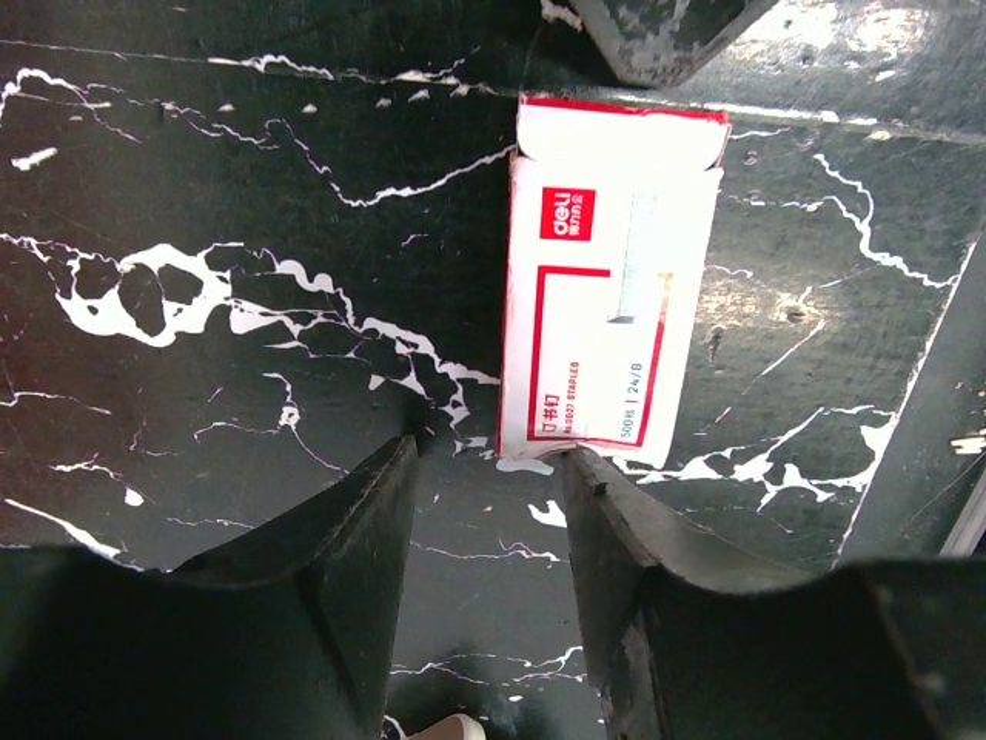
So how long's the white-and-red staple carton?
7.2 cm.
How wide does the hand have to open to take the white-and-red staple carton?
3.8 cm.
